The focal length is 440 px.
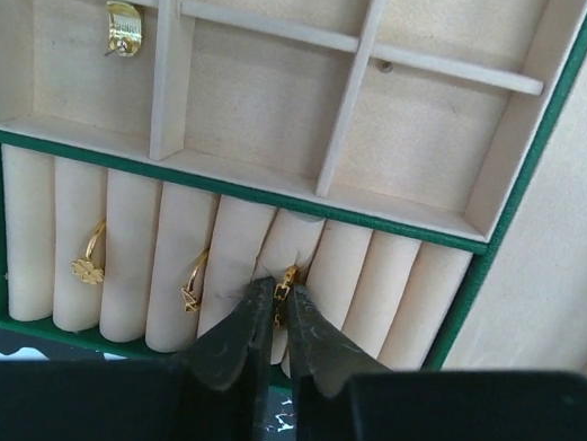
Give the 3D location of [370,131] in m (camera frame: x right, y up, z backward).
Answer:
(0.023, 0.026, -0.131)

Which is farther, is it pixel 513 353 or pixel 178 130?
pixel 513 353

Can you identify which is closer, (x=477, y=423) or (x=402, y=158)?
(x=477, y=423)

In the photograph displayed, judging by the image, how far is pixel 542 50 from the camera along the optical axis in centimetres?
11.4

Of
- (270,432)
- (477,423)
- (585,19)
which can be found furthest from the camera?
(270,432)

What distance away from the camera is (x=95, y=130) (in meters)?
0.132

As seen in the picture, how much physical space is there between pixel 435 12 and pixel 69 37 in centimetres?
10.4

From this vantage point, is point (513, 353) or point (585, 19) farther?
point (513, 353)

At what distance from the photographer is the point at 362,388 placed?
0.124 ft

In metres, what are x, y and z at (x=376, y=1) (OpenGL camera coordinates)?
(0.020, 0.051, -0.104)

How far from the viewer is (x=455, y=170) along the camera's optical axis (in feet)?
0.438

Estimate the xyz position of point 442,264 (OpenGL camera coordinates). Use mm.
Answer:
(44, -13, -130)

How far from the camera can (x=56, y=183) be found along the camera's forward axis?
0.422ft

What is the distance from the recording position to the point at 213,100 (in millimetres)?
131

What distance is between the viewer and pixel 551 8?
0.373ft

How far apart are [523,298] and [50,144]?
0.156 metres

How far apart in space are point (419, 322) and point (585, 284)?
5.9 cm

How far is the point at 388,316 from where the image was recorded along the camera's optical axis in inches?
5.47

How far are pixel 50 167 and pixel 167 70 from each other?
0.047 meters

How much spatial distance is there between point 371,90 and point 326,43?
2.3 cm

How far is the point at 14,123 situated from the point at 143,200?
0.138ft

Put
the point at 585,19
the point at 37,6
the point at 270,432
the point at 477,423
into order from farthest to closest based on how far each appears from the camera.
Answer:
the point at 270,432 → the point at 37,6 → the point at 585,19 → the point at 477,423

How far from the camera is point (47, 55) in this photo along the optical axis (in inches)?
5.10
